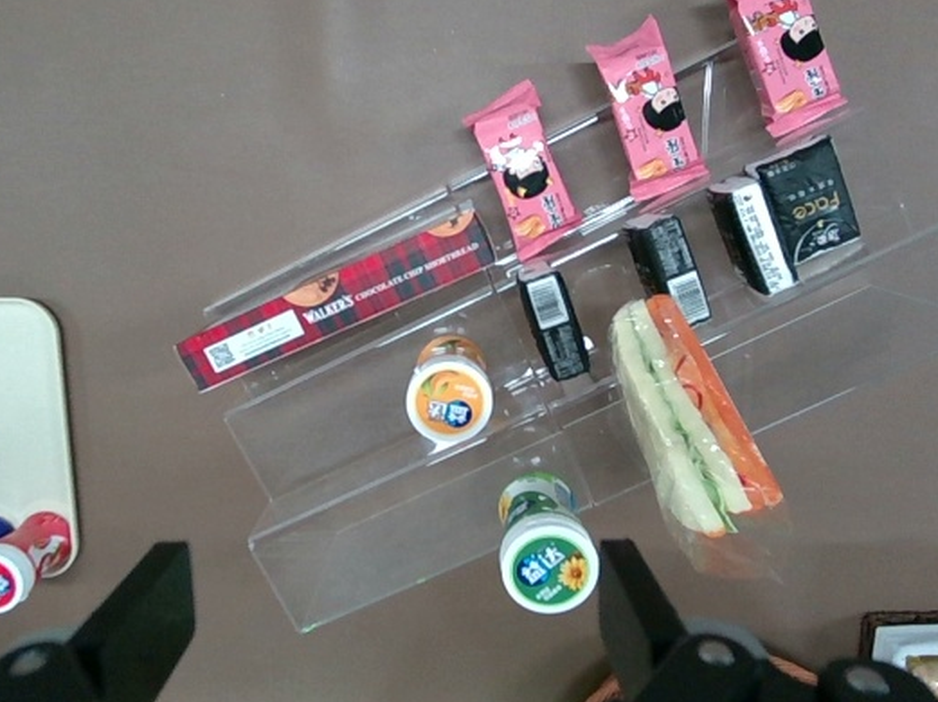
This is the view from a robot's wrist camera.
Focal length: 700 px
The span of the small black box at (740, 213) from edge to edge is 3.3 centimetres.
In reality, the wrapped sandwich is 5.8 centimetres wide.
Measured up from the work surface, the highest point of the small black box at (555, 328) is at 14.4 centimetres.
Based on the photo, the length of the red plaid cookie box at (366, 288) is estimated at 23.7 centimetres.
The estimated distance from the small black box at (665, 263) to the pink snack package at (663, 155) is 10.8 centimetres.
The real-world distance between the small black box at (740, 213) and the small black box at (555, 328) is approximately 13.8 centimetres.
